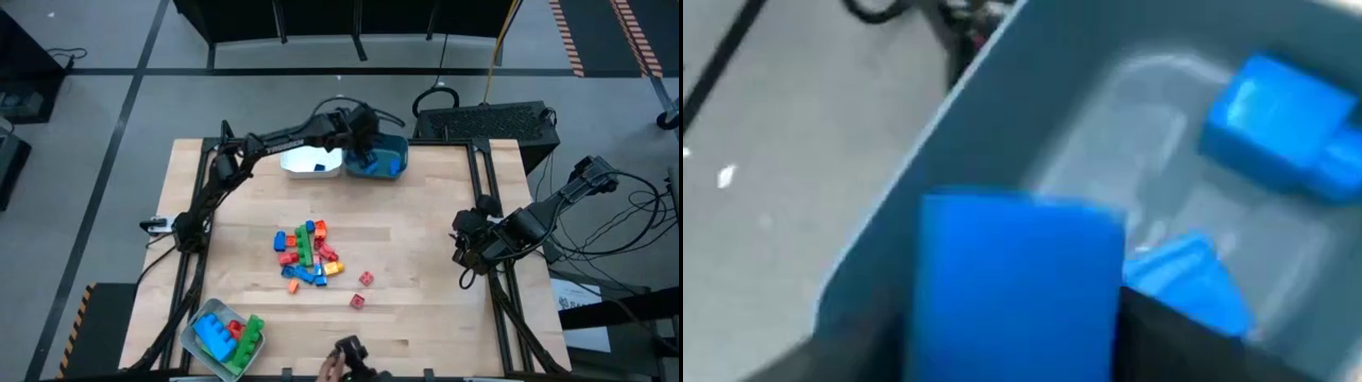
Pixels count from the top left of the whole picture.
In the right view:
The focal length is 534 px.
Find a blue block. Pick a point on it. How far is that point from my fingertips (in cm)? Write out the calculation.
Where the fingertips would meet: pixel (1005, 312), depth ≈ 11.0 cm
Blue block: pixel (1017, 321), depth ≈ 9.0 cm
Ahead = object depth − fingertip depth = 9.0 − 11.0 = -2.0 cm
Right of the fingertips ≈ 0.0 cm
Down from the fingertips ≈ -0.2 cm
Straight-line distance = √(ahead² + right² + down²) = √((-2.0)² + 0.0² + (-0.2)²) = 2.0 cm
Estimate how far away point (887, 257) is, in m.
0.189
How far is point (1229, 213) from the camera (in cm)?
21.6
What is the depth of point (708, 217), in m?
1.259
